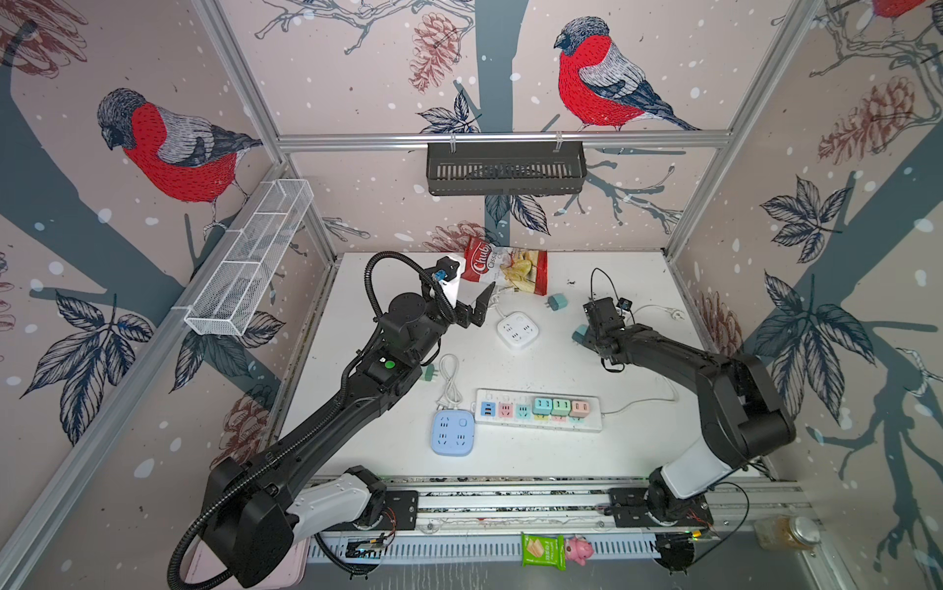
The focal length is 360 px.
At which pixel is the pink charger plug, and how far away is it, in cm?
(580, 408), 81.8 cm
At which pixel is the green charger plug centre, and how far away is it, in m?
(561, 407), 0.819 m
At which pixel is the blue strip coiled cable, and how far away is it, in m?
(453, 395), 0.903 m
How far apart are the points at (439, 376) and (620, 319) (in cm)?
48.0
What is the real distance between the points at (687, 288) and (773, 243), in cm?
40.5
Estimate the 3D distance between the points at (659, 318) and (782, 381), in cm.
32.1
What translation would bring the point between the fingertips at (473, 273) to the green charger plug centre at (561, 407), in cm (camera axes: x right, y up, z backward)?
19.9, -30.5, -10.7
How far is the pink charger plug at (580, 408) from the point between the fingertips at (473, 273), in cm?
40.6
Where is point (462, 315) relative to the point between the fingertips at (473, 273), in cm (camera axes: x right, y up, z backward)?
-1.7, -7.9, 7.0
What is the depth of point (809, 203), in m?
0.704
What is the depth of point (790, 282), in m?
0.759
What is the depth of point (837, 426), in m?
0.671
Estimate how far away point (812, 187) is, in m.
0.699
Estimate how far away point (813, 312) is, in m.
0.706
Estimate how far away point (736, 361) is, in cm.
50.1
